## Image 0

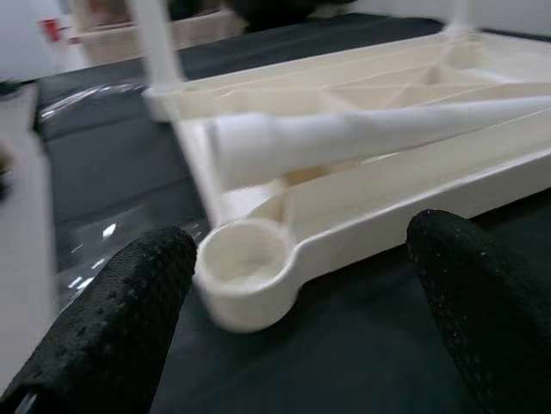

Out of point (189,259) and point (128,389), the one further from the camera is point (189,259).
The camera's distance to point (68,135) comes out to 0.499 m.
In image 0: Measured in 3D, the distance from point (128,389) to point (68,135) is 0.532 m.
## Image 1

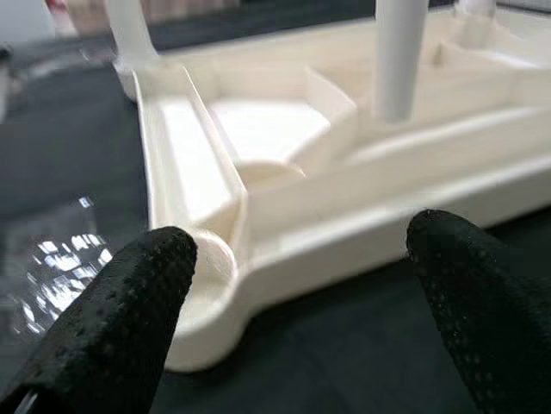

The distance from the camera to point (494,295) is 0.066 m.
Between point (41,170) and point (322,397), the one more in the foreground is point (322,397).
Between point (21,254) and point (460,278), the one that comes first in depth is point (460,278).
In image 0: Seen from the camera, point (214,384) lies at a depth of 0.184 m.
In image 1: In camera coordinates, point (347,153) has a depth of 0.244 m.
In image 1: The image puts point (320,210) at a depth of 0.189 m.
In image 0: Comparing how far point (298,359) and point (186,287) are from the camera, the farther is point (298,359).
